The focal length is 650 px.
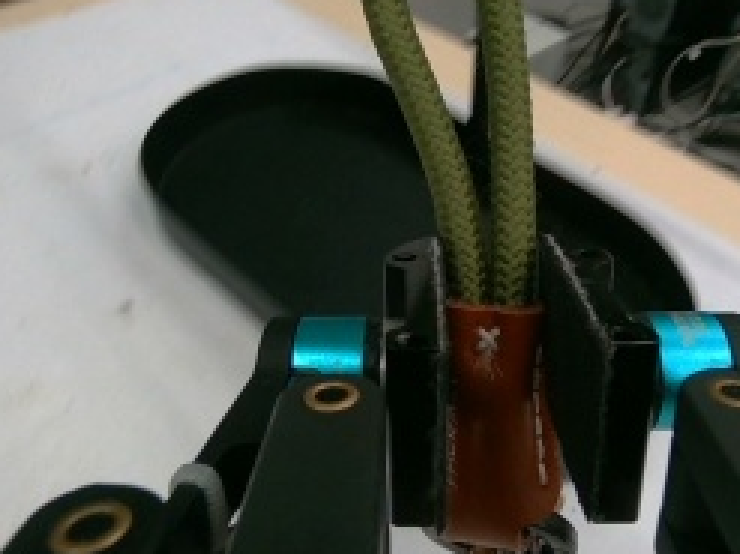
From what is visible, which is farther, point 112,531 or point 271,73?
point 271,73

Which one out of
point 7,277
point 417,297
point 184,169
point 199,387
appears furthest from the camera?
point 184,169

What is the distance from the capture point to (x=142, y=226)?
341mm

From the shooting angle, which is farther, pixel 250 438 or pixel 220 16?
pixel 220 16

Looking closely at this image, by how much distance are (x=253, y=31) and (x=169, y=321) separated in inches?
11.00

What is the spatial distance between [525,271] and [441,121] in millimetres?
22

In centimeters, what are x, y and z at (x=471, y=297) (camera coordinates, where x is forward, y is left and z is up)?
(8.6, -1.4, -0.3)

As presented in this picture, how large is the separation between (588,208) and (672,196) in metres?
0.102

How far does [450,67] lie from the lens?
47.3 cm

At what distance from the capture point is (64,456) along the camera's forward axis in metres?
0.254

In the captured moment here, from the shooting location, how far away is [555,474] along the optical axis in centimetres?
8.6

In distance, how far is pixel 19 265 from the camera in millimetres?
324

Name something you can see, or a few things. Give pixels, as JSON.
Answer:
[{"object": "keychain strap", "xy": [483, 181]}]

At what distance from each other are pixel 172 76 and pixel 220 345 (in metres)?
0.236

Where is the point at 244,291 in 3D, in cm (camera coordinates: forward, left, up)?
(28.4, 5.3, -0.6)

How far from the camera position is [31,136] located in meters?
0.398

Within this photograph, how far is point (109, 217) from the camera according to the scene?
13.63 inches

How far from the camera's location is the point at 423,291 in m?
0.080
